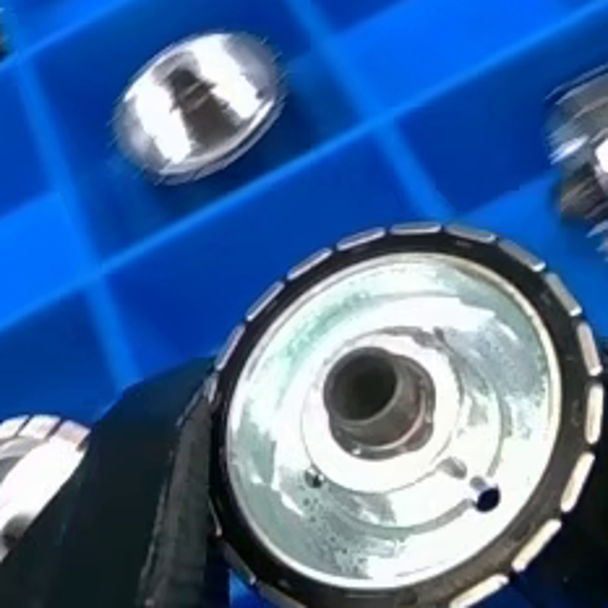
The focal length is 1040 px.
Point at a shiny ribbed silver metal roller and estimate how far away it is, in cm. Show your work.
Pixel: (418, 481)
Edge pixels: (218, 461), (604, 444)
Apparent span = √((604 - 218)² + (461 - 444)²) = 386 px
Real span ≈ 3.5 cm
Distance from the camera = focal length × real span / apparent span = 1040 × 3.5 / 386 = 9.4 cm
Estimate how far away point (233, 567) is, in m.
0.093
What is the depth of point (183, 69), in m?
0.187
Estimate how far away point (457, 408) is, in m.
0.093
